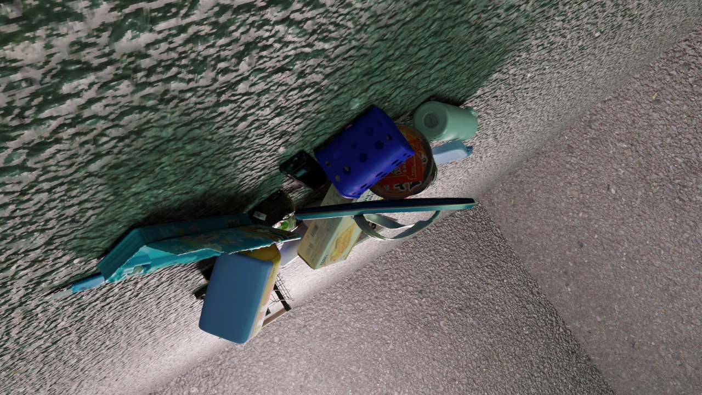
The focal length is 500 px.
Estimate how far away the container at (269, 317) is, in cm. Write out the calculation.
Opposite edges: (201, 272), (290, 310)
Actual size ≈ 23.2 cm
Size in pixels = √((290 - 201)² + (310 - 272)²) = 97 px
Distance from the camera = focal length · actual size / size in pixels = 500 · 23.2 / 97 = 119.6 cm
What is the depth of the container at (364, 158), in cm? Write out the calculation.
Opposite edges: (330, 181), (398, 128)
Actual size ≈ 12.8 cm
Size in pixels = √((398 - 330)² + (181 - 128)²) = 86 px
Distance from the camera = focal length · actual size / size in pixels = 500 · 12.8 / 86 = 74.4 cm
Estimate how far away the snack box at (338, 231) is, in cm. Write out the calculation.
Opposite edges: (368, 189), (326, 266)
Actual size ≈ 16.6 cm
Size in pixels = √((368 - 326)² + (266 - 189)²) = 88 px
Distance from the camera = focal length · actual size / size in pixels = 500 · 16.6 / 88 = 94.3 cm
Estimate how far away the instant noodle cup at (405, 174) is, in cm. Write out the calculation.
Opposite edges: (414, 128), (385, 199)
Actual size ≈ 13.1 cm
Size in pixels = √((414 - 385)² + (199 - 128)²) = 77 px
Distance from the camera = focal length · actual size / size in pixels = 500 · 13.1 / 77 = 85.1 cm
